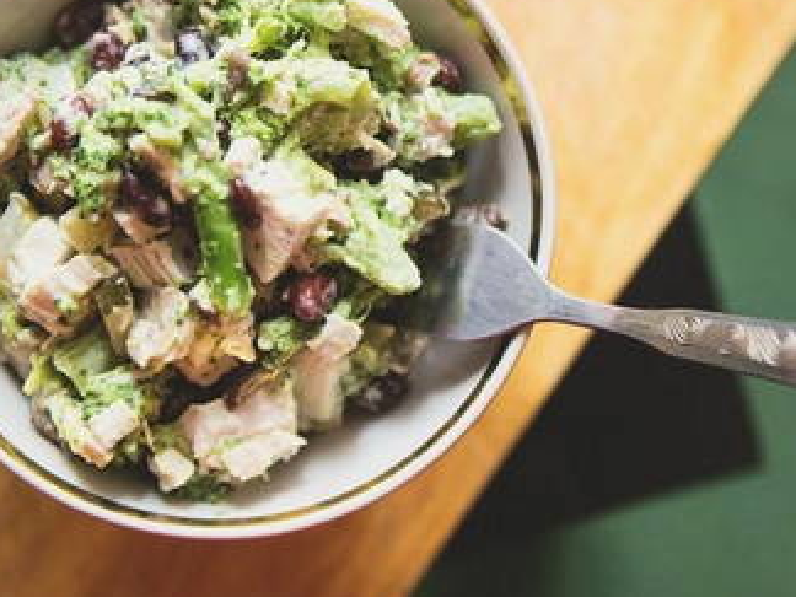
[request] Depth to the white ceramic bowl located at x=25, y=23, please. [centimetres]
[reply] It's about 44.8 cm away.
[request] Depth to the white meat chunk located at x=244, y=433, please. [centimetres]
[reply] It's about 42.9 cm away.
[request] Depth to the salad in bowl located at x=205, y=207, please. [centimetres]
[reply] It's about 41.4 cm away.
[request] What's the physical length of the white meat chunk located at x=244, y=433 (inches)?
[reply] My estimate is 0.9 in.
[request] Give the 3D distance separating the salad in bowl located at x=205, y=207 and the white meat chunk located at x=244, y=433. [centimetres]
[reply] Around 5.0 cm, point to point.
